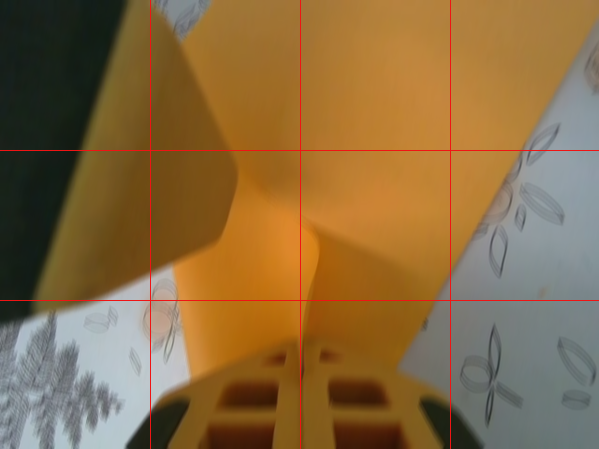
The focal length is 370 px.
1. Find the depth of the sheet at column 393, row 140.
About 3.8 inches
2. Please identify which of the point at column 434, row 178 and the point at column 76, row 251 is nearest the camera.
The point at column 76, row 251
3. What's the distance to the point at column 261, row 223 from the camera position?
About 4.0 inches
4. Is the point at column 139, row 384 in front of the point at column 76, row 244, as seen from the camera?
No
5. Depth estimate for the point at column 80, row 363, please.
About 4.5 inches
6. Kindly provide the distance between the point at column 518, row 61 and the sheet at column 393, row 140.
About 1.4 inches
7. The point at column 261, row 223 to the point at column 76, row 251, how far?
About 2.5 inches
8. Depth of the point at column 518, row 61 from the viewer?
About 3.5 inches
